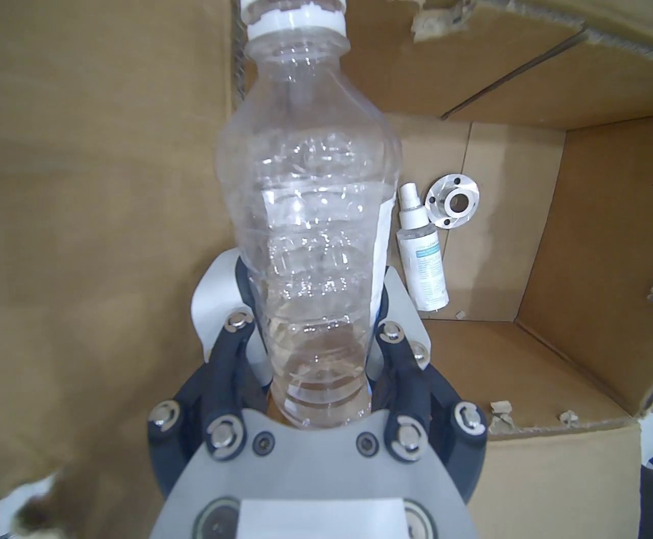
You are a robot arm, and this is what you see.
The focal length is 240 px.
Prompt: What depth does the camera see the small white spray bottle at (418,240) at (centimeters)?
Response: about 27 cm

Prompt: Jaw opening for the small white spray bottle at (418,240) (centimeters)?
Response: about 4 cm

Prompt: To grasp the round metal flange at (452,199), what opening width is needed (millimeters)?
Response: about 59 mm

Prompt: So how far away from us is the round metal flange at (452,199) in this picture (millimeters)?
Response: about 265 mm

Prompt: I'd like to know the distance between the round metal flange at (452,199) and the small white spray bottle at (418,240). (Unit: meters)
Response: about 0.06 m

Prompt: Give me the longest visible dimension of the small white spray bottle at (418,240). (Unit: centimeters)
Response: about 15 cm

